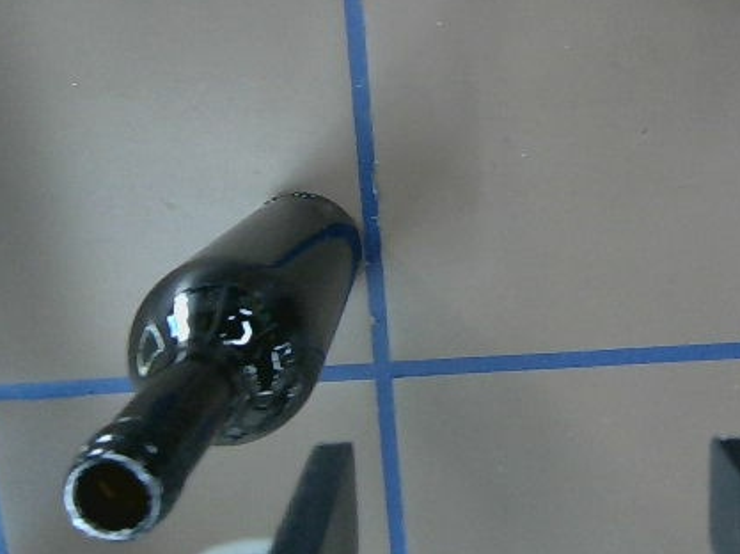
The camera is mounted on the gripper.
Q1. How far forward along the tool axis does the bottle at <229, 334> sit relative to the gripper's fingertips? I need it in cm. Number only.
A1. 12.8

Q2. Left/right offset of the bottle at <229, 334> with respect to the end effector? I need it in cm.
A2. 9.6 to the left

